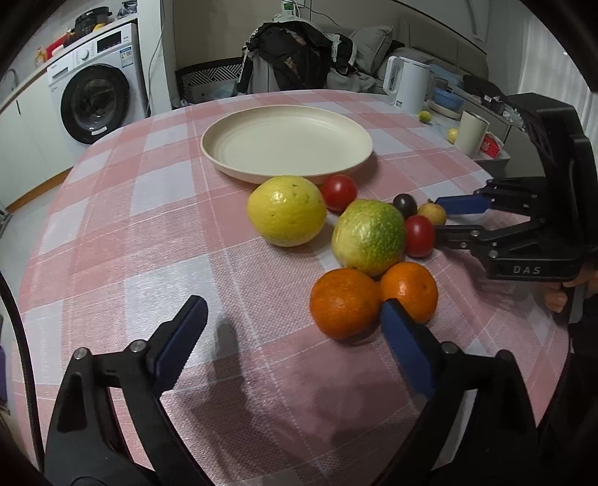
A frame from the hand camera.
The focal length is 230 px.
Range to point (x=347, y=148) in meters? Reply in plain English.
Its depth is about 0.263 m.
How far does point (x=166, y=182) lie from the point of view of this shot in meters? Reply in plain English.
Looks like 0.219 m.
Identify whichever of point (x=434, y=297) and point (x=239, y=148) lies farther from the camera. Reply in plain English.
Point (x=239, y=148), by depth.
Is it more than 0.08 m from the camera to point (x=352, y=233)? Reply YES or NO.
YES
